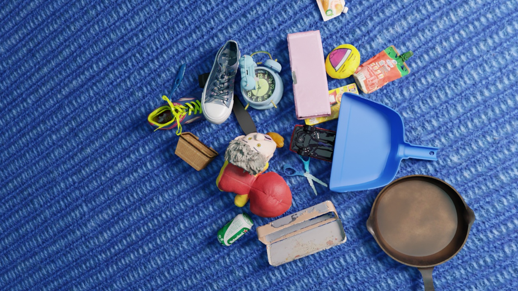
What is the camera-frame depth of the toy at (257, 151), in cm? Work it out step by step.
Edge pixels: (227, 146), (282, 146)
Physical span across the view ≈ 14.3 cm
Span in pixels = 282 − 227 = 55 px
Focal length ≈ 370 px
Depth = focal length × physical span / span in pixels = 370 × 14.3 / 55 = 96.2 cm
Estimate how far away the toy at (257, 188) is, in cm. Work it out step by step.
Edge pixels: (216, 183), (292, 199)
Physical span across the view ≈ 20.8 cm
Span in pixels = √((292 − 216)² + (199 − 183)²) = 78 px
Depth = focal length × physical span / span in pixels = 370 × 20.8 / 78 = 98.7 cm
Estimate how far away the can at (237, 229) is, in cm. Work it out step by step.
Edge pixels: (218, 241), (249, 216)
Physical span across the view ≈ 11.0 cm
Span in pixels = √((249 − 218)² + (241 − 216)²) = 40 px
Depth = focal length × physical span / span in pixels = 370 × 11.0 / 40 = 101.8 cm
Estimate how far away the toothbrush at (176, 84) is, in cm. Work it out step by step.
Edge pixels: (185, 63), (169, 99)
Physical span across the view ≈ 11.5 cm
Span in pixels = √((185 − 169)² + (99 − 63)²) = 39 px
Depth = focal length × physical span / span in pixels = 370 × 11.5 / 39 = 109.1 cm
